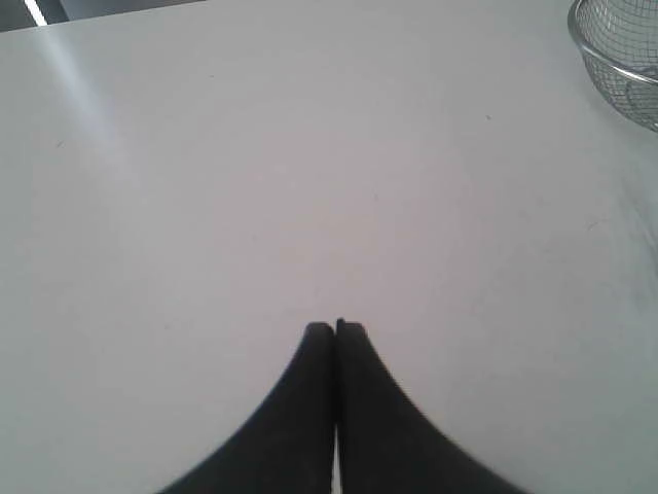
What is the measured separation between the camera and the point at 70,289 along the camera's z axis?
1.045 ft

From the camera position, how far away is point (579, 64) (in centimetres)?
44.4

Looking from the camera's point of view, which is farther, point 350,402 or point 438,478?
point 350,402

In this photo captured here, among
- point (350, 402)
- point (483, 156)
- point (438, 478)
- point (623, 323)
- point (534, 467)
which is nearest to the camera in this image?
point (438, 478)

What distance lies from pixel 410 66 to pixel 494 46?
0.083 m

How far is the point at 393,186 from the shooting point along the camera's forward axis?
13.91 inches

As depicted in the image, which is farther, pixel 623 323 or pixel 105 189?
pixel 105 189

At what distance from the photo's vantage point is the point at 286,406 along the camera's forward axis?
8.1 cm

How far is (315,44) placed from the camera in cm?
53.2

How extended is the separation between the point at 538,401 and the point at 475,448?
38 millimetres

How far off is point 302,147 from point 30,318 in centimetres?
21.9

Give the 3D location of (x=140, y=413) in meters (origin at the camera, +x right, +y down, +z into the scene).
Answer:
(-0.092, 0.093, 0.252)

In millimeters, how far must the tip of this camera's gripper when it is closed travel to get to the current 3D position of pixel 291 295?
176

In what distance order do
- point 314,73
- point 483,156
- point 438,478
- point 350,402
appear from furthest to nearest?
point 314,73 > point 483,156 > point 350,402 > point 438,478

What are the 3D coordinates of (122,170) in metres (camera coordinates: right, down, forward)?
(-0.164, -0.043, 0.408)

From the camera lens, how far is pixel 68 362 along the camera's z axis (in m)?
0.279

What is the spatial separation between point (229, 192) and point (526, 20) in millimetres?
359

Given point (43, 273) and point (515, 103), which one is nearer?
point (43, 273)

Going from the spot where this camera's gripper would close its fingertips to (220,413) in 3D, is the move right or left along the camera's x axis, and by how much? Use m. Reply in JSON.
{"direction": "left", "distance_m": 0.054}

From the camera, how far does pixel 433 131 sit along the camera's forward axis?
0.397 metres

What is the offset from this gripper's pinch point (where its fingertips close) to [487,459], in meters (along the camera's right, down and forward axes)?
(0.066, 0.068, 0.098)

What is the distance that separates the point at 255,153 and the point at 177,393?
0.672 feet

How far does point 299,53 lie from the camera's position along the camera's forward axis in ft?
1.713

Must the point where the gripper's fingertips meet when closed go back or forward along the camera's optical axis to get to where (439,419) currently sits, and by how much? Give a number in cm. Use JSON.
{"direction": "forward", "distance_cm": 11.2}

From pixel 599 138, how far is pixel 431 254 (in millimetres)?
167

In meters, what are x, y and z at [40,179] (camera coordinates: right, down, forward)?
(-0.230, -0.036, 0.410)

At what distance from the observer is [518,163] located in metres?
0.356
